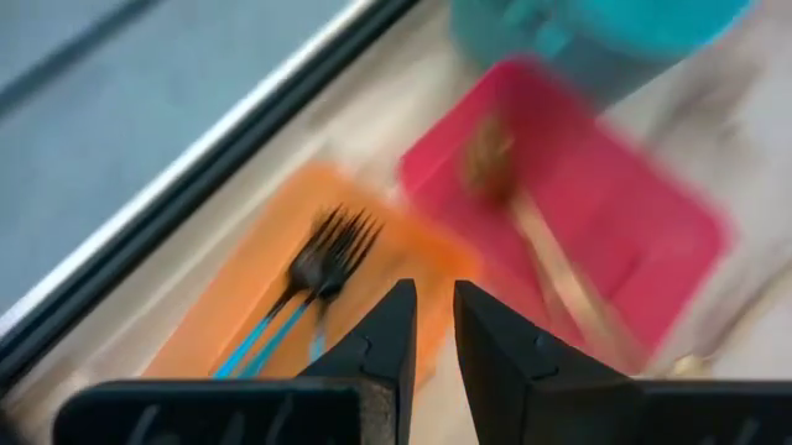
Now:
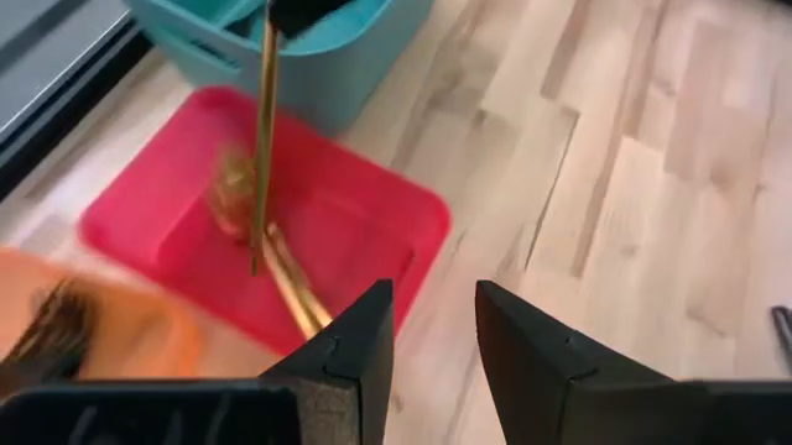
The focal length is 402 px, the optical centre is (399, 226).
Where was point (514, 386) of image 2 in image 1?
on the gripper
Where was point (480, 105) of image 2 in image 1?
[730, 121]
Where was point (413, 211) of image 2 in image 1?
[672, 217]
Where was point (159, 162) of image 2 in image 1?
[455, 118]
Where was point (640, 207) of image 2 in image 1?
out of view
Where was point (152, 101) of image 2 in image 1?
[419, 54]
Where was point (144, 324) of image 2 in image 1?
[397, 259]
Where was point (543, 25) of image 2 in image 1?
out of view
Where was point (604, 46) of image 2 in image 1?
out of view
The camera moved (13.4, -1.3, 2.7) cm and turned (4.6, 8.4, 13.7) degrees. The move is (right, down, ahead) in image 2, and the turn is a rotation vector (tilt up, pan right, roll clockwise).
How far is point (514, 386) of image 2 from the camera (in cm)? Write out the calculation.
In image 1: it moves with the camera, so can't triangulate
Depth by eye ≈ 7.8 cm
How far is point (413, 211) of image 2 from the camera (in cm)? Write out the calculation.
In image 1: (672, 217)
Lens distortion: small
Without the rotation = (672, 217) rotated by (-4.6, -8.4, -13.7) degrees = (588, 196)
Parallax in x = 588 − 413 = 175 px
Pixels from centre = 588 − 399 = 189 px
Depth = (focal length × move right − pixels from centre × move ahead) / parallax = (402 × 13.4 − 189 × 2.7) / 175 = (5386.8 − 510.3) / 175 = 4876.5 / 175 = 27.9 cm
